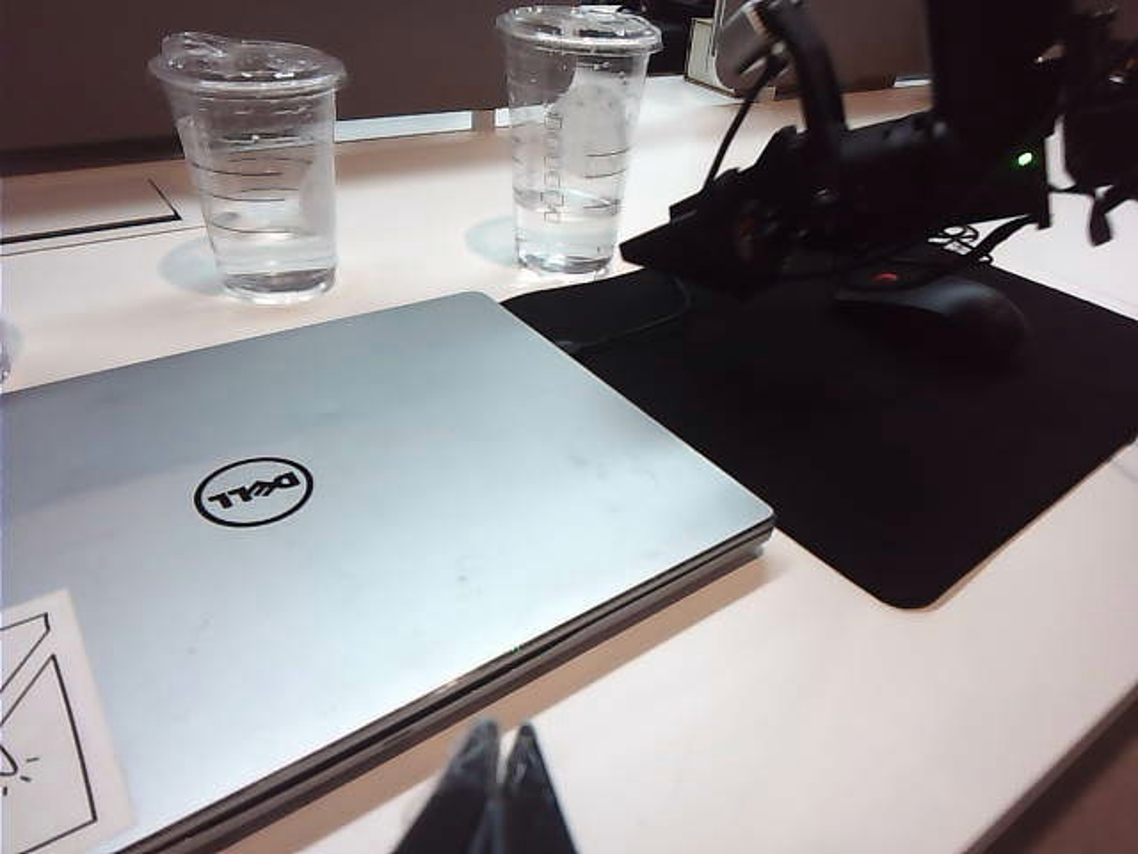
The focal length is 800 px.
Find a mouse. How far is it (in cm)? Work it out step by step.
Location: (950, 315)
Edge pixels: (923, 349), (938, 278)
Span in pixels = sqrt((938 - 923)**2 + (349 - 278)**2) = 73 px
Actual span ~ 4.6 cm
Depth = focal length * actual span / span in pixels = 800 * 4.6 / 73 = 50.4 cm
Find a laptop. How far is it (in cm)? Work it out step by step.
Location: (322, 534)
Edge pixels: (80, 632), (656, 423)
Span in pixels = sqrt((656 - 80)**2 + (632 - 423)**2) = 613 px
Actual span ~ 22.3 cm
Depth = focal length * actual span / span in pixels = 800 * 22.3 / 613 = 29.1 cm
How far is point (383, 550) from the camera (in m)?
0.28
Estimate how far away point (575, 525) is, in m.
0.30
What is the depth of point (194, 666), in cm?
23.4
